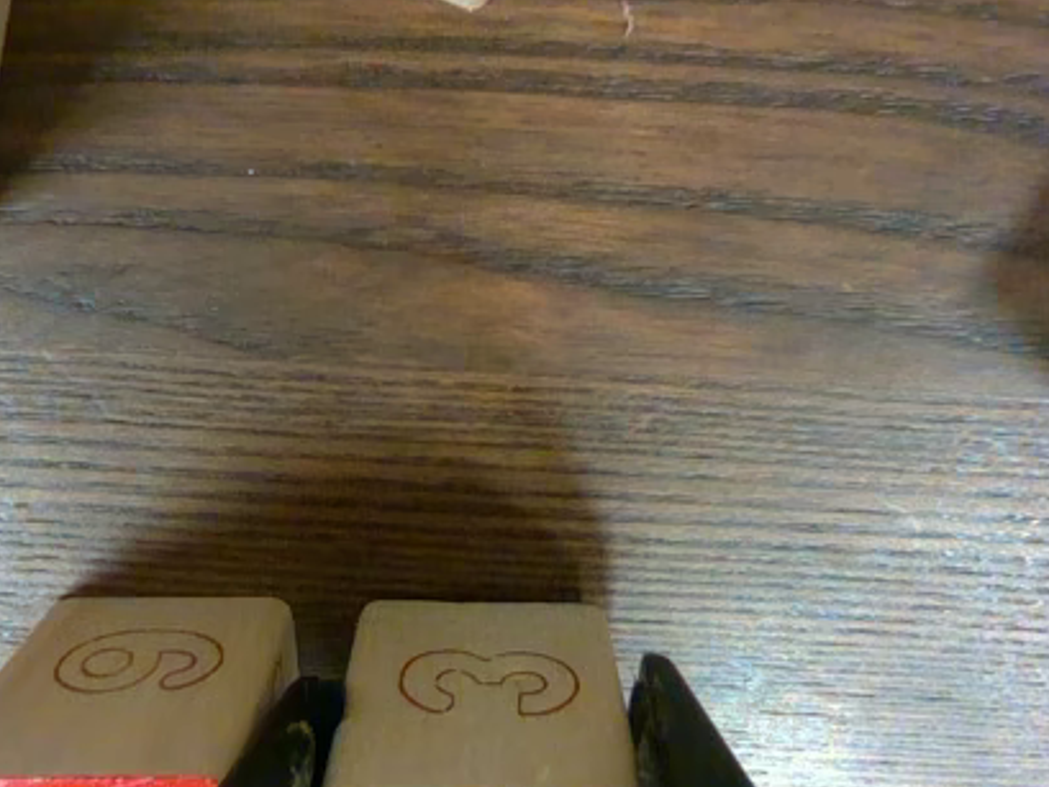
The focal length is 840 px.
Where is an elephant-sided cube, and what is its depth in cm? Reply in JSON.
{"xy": [483, 760], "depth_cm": 7.6}
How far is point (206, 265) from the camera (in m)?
0.089
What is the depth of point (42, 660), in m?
0.090
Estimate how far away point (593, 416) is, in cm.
9.5
